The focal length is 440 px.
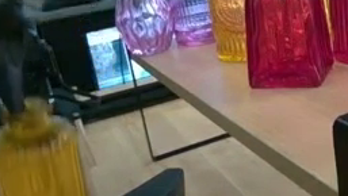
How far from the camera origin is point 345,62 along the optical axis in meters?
0.32

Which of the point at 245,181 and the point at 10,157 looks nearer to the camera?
the point at 10,157

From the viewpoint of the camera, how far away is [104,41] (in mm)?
1172

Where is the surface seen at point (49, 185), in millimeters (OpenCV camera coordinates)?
(-87, 63, 331)

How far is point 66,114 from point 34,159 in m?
0.44

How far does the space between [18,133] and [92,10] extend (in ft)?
2.80

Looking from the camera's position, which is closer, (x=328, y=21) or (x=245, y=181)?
(x=328, y=21)

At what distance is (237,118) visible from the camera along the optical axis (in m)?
0.26

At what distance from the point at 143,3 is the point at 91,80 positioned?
2.397 ft

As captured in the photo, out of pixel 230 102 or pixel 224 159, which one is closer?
pixel 230 102

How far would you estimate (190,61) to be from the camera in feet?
1.35

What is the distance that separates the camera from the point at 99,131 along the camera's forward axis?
710 millimetres

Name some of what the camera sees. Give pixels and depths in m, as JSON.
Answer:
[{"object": "yellow vase", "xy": [41, 177], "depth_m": 0.328}]

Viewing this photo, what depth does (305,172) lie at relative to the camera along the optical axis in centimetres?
18.8

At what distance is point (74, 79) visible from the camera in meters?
1.15

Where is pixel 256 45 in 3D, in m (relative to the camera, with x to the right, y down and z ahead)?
(0.057, -0.036, 0.297)

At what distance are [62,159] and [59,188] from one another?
0.075 feet

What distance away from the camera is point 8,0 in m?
0.32
